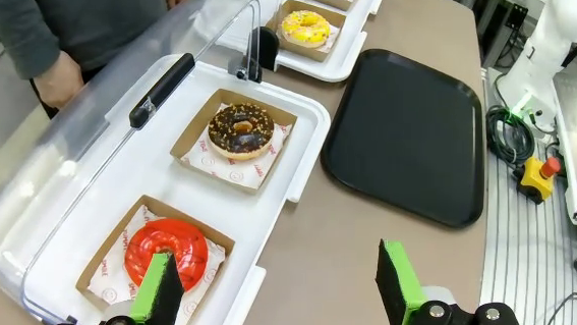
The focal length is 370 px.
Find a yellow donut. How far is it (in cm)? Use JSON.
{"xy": [305, 28], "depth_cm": 68.3}
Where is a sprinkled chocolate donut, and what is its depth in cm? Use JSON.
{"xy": [240, 129], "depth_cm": 51.8}
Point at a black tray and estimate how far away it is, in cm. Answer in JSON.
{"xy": [403, 145], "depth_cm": 56.0}
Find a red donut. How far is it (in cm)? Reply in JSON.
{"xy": [170, 235], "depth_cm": 40.0}
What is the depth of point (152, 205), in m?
0.438
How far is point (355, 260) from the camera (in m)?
0.437
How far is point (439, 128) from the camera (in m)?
0.590
